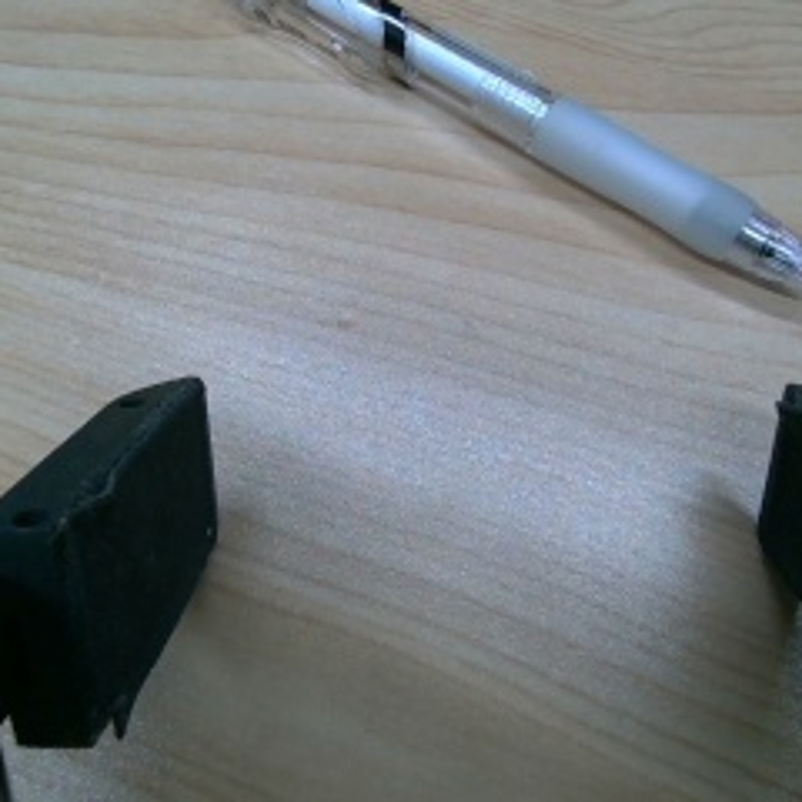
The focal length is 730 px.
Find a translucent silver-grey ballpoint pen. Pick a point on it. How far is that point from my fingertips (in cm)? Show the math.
Where the fingertips would meet: at (487, 443), depth ≈ 11.2 cm
Translucent silver-grey ballpoint pen: at (559, 142), depth ≈ 12.8 cm
Ahead = object depth - fingertip depth = 12.8 - 11.2 = 1.6 cm
Right of the fingertips ≈ 1.4 cm
Down from the fingertips ≈ -5.2 cm
Straight-line distance = √(ahead² + right² + down²) = √(1.6² + 1.4² + (-5.2)²) = 5.6 cm
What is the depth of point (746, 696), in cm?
9.3
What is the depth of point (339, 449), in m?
0.108
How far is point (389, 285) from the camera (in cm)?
12.2
